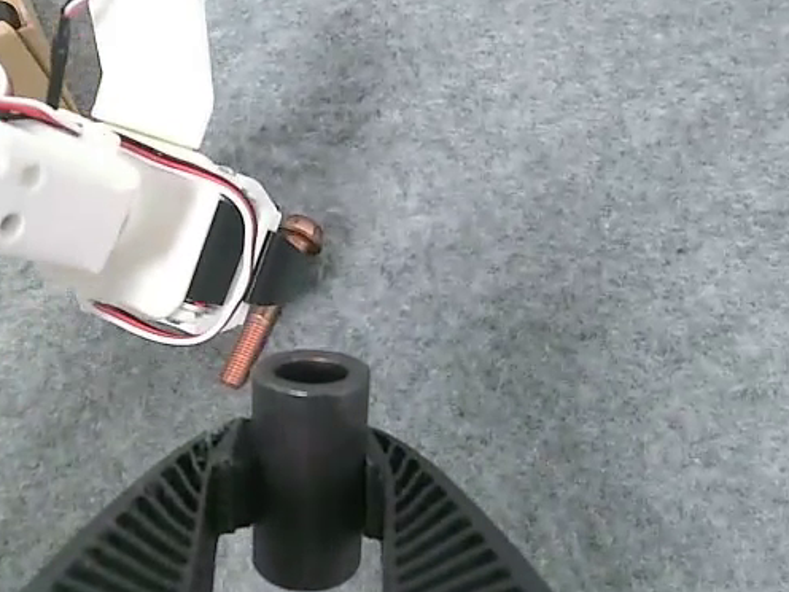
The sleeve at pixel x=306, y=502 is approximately 0.018 meters in width.
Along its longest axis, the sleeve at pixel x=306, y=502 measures 0.042 meters.
